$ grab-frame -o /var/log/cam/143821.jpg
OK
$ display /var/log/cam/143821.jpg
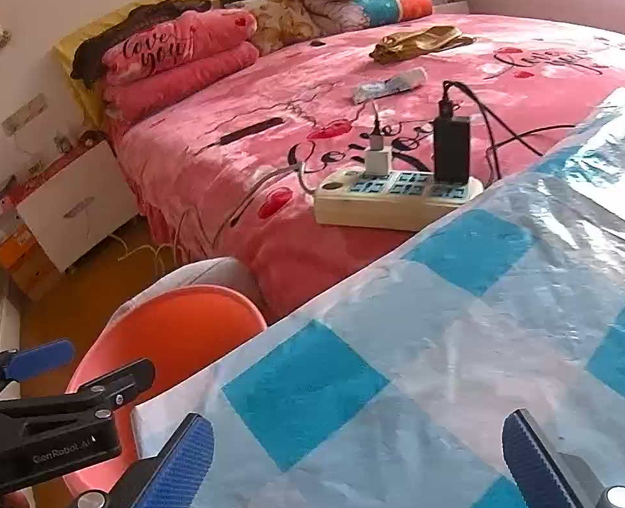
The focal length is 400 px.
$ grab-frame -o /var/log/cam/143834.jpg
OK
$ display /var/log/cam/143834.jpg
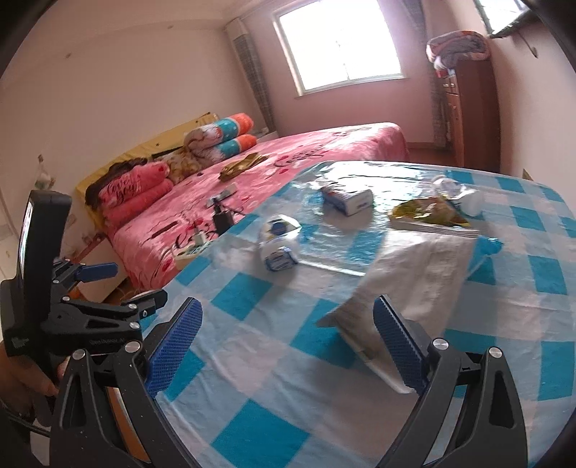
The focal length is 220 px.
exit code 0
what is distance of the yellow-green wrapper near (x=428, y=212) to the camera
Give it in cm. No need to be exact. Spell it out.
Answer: Twenty-one centimetres.
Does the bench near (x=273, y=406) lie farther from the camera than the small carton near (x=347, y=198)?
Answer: No.
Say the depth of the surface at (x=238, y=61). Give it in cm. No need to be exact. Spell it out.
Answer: Two hundred fifty centimetres.
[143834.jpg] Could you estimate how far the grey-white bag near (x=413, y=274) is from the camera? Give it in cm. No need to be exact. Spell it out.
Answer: Fourteen centimetres.
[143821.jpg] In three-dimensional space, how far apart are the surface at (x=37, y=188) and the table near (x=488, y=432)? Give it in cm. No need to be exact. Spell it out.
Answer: One hundred eighty-two centimetres.
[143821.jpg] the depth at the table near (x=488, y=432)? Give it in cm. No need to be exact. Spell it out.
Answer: Twelve centimetres.
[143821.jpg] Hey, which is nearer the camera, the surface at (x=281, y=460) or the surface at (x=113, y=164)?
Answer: The surface at (x=281, y=460).
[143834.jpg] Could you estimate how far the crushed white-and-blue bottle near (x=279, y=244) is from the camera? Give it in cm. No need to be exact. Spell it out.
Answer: Twenty-five centimetres.
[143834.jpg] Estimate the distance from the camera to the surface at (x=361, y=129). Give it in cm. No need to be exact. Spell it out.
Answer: One hundred thirty-six centimetres.
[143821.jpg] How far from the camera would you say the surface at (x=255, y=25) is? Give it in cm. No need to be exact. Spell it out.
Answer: One hundred fifty centimetres.
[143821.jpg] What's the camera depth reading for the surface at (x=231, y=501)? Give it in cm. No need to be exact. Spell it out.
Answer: Thirteen centimetres.
